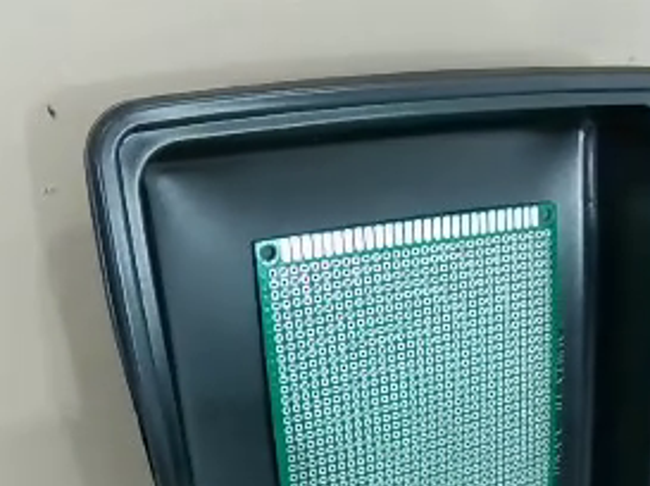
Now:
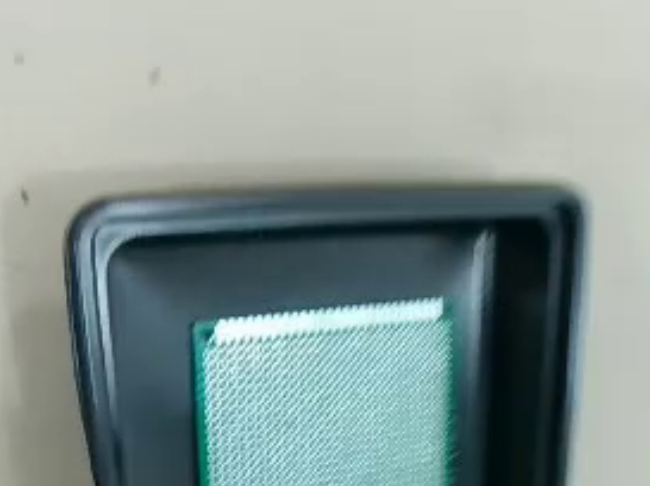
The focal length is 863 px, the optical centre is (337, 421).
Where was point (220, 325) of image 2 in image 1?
[285, 243]
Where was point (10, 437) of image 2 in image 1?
[54, 382]
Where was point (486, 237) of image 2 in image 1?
[586, 130]
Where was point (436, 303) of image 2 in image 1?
[534, 209]
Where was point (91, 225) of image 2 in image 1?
[115, 133]
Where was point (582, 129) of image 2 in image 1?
out of view
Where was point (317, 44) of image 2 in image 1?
out of view
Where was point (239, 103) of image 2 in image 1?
out of view
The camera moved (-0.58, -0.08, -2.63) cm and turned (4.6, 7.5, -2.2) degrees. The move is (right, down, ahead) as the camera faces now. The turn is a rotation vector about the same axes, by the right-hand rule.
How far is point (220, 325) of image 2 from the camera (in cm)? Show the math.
In image 1: (285, 243)
Lens distortion: small
Without the rotation = (285, 243) rotated by (-4.6, -7.5, 2.2) degrees = (177, 308)
Parallax in x = 177 - 220 = -43 px
Pixels from centre = 177 - 337 = -160 px
Depth = (focal length * move right - pixels from centre * move ahead) / parallax = (863 * (-0.58) - (-160) * (-2.63)) / (-43) = (-500.54 - 420.8) / (-43) = -921.34 / (-43) = 21.4 cm
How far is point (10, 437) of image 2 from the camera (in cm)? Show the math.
In image 1: (54, 382)
Lens distortion: too large to triangulate
Depth ≈ 19.5 cm
